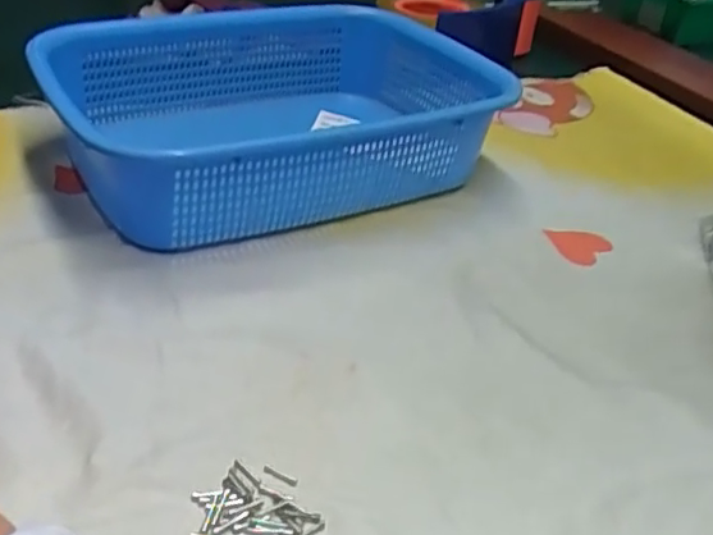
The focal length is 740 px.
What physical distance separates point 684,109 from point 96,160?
517 mm

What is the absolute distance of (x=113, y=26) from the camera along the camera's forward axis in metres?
0.504

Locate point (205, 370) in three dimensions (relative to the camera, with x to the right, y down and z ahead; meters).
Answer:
(-0.071, 0.048, 0.344)

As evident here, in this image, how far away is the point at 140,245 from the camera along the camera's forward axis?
413 millimetres

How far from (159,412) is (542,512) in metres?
0.163

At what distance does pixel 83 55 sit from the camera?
0.500 m

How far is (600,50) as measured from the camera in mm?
739

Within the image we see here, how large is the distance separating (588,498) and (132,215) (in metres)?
0.277

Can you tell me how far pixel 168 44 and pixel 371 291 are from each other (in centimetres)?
26.3

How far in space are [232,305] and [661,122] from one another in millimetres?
446

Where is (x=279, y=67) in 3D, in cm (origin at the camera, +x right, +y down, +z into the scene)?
(-6.1, -16.0, 58.7)

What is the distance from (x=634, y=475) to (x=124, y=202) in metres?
0.303

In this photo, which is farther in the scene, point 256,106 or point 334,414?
point 256,106

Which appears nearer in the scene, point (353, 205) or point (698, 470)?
point (698, 470)

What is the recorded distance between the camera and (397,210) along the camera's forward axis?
0.478m

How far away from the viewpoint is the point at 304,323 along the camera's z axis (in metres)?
0.380

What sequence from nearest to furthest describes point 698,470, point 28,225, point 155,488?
point 155,488 < point 698,470 < point 28,225

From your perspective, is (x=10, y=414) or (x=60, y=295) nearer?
(x=10, y=414)

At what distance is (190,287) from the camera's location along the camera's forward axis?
39.4 centimetres

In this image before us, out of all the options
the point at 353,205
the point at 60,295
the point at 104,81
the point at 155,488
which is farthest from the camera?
the point at 104,81

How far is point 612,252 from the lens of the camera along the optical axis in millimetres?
474

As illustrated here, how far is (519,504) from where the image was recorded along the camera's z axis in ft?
0.997

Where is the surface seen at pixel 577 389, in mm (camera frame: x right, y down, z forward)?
(105, 58, 362)
